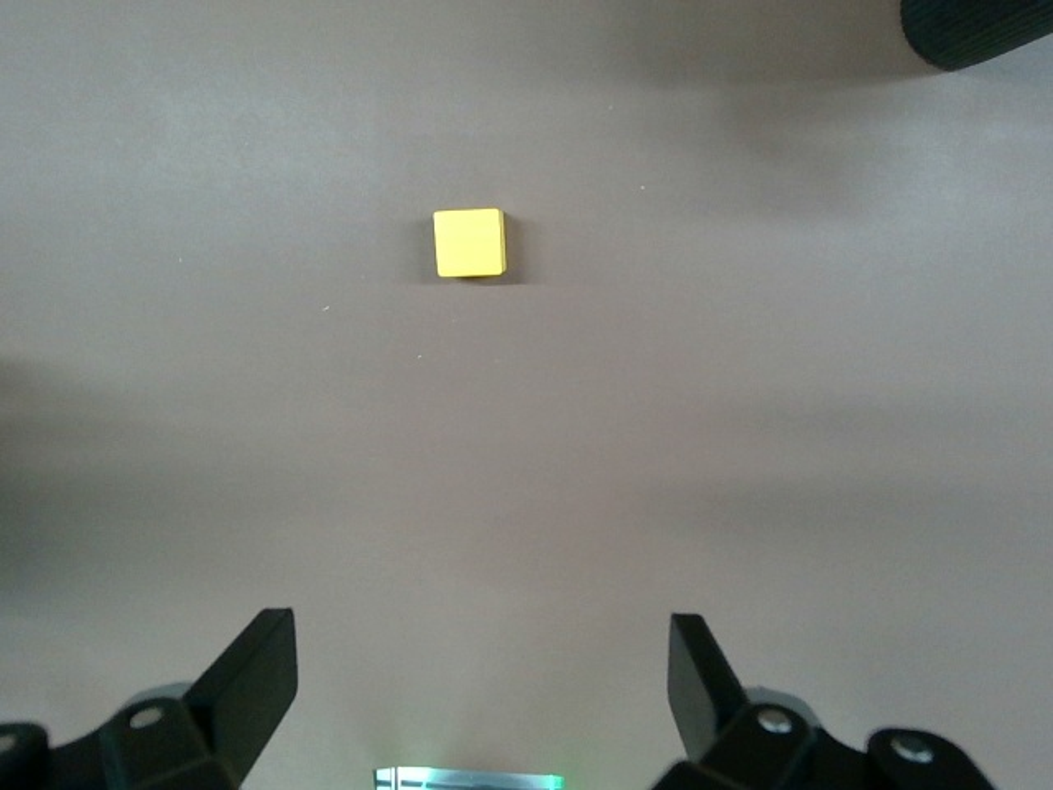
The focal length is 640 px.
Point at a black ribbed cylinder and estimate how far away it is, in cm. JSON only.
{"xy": [956, 33], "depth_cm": 42.8}
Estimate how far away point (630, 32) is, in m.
0.487
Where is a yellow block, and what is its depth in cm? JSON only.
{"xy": [469, 234], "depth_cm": 47.9}
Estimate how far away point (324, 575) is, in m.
0.607
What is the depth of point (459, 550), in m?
0.595
